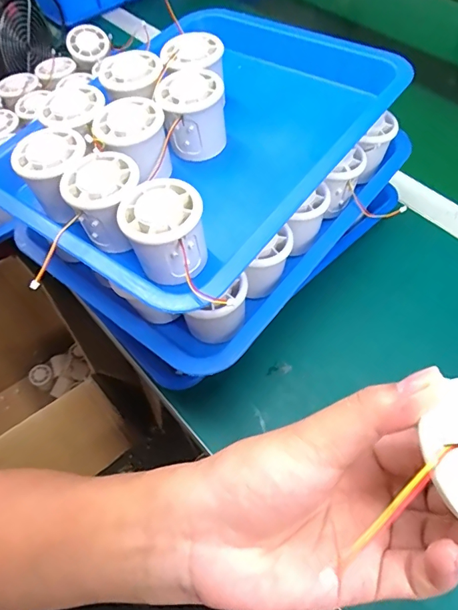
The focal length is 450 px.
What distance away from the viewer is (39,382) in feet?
3.816

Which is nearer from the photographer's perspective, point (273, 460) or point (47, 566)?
point (273, 460)

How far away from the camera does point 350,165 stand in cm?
39.4

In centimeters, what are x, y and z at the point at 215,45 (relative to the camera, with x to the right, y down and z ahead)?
(-1.2, -24.2, 41.4)

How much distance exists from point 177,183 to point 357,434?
0.213 metres

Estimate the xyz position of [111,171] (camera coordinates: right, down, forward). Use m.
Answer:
(-0.086, -0.097, 0.325)

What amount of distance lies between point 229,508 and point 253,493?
0.013 metres

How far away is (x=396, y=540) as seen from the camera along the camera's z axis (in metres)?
0.206

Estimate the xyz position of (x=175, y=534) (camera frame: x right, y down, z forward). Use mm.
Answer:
(-24, 102, 199)

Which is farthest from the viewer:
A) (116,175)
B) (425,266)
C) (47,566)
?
(425,266)

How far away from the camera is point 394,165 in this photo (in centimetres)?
43.2

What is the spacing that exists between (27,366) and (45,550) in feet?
3.472

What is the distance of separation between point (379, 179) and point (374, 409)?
0.306m

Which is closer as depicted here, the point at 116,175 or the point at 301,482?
the point at 301,482

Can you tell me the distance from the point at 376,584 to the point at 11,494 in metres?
0.213

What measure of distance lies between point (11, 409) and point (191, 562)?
1.149 m

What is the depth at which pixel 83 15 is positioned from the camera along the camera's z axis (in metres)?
0.818

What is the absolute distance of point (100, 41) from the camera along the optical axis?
63.9 cm

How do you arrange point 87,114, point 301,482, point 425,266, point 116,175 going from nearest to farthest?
point 301,482 → point 116,175 → point 87,114 → point 425,266

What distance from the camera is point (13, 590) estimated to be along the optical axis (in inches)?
9.90

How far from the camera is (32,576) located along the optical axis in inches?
9.72

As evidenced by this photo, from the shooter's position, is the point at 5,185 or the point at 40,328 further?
the point at 40,328

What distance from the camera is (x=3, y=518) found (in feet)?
0.862
